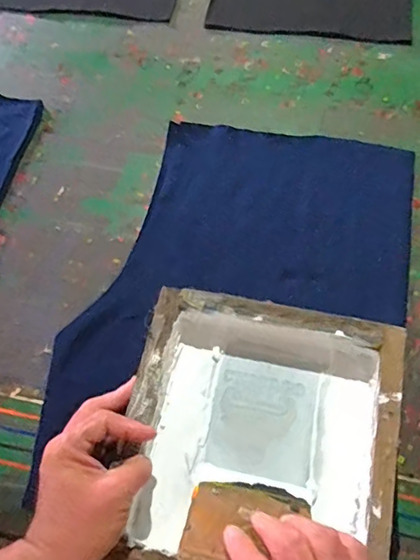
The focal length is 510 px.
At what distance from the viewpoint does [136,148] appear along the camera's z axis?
2.185 feet

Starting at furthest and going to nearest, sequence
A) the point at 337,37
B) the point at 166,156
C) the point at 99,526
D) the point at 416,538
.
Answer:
the point at 337,37 > the point at 166,156 > the point at 416,538 > the point at 99,526

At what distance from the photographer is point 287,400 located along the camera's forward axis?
520mm

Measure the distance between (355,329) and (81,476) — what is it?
0.284 metres

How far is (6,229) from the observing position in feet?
2.051

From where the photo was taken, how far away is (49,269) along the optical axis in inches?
23.63

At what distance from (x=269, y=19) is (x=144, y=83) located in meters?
0.227

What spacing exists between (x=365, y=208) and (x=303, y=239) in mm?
89

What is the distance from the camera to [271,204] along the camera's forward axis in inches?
24.53

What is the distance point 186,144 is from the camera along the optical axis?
66.3cm

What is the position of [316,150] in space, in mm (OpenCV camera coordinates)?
(138, -168, 657)

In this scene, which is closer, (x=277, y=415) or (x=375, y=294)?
(x=277, y=415)

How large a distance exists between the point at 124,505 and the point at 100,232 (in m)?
0.317

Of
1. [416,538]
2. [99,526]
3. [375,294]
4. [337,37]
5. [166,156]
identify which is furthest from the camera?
[337,37]

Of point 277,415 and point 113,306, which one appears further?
point 113,306

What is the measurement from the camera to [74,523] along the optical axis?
40.5 cm

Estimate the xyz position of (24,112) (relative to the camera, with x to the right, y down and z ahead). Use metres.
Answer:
(-0.260, -0.235, 0.701)

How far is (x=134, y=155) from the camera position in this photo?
2.171 ft

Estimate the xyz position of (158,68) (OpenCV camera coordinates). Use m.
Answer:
(-0.074, -0.307, 0.727)

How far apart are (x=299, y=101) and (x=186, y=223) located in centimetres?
24.4

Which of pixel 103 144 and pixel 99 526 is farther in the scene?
pixel 103 144

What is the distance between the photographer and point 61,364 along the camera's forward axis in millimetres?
552

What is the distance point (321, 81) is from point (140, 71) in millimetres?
257
